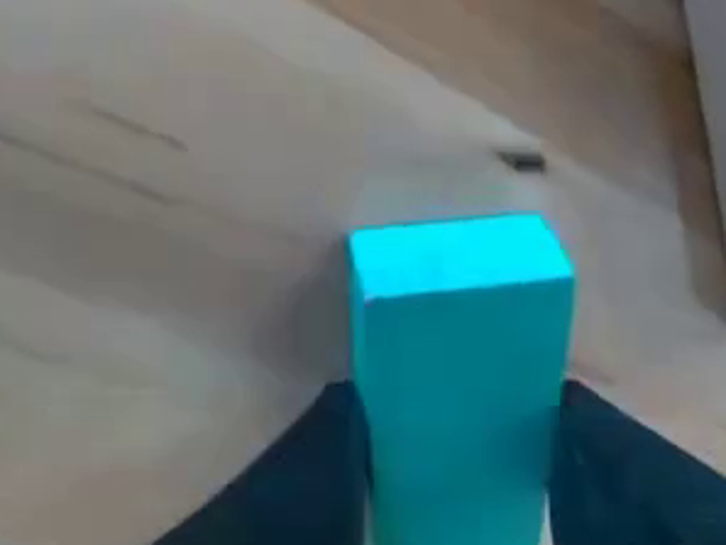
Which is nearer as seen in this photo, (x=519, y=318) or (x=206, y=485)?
(x=519, y=318)

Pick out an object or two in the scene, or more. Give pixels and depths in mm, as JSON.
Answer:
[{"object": "green block", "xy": [455, 426], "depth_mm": 96}]

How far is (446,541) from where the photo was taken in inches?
4.19

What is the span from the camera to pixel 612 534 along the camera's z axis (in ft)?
0.251

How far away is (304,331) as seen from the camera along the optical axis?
10.3 cm

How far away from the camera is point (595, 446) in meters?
0.084

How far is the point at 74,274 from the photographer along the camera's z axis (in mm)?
94

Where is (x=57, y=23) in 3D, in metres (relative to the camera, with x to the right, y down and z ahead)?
(-0.030, -0.024, 0.078)

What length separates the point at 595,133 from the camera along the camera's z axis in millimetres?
94

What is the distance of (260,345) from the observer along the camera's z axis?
104mm

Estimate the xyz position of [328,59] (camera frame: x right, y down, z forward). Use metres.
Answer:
(-0.004, -0.022, 0.084)

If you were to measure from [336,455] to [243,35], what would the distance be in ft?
0.144

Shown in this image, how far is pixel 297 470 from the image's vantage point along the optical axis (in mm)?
78

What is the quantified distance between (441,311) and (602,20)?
1.42 inches

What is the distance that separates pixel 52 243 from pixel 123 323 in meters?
0.014

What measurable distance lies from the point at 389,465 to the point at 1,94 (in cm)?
6.0

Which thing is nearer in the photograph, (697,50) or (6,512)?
(697,50)

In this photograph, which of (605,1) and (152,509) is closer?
(605,1)
